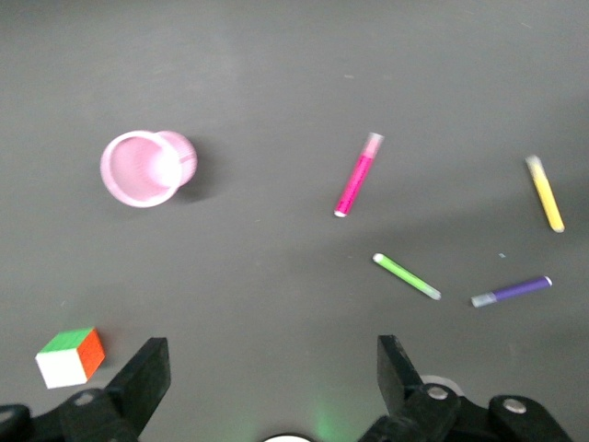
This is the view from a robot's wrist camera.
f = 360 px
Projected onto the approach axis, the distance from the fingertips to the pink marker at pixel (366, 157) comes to 14.8 in.
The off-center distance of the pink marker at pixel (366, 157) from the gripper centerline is 4.4 in to the right.
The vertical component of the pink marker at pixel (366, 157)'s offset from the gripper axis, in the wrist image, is 5.1 in up.
